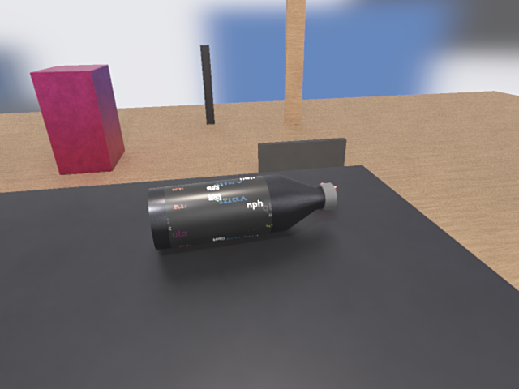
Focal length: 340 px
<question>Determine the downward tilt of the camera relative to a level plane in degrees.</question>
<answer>26°</answer>
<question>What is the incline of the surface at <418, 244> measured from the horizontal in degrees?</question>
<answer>0°</answer>
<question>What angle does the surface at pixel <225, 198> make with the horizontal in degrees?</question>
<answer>40°</answer>
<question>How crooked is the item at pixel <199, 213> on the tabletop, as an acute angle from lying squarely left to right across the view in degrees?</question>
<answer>14°</answer>
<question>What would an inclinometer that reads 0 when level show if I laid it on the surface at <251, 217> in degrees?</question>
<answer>82°</answer>
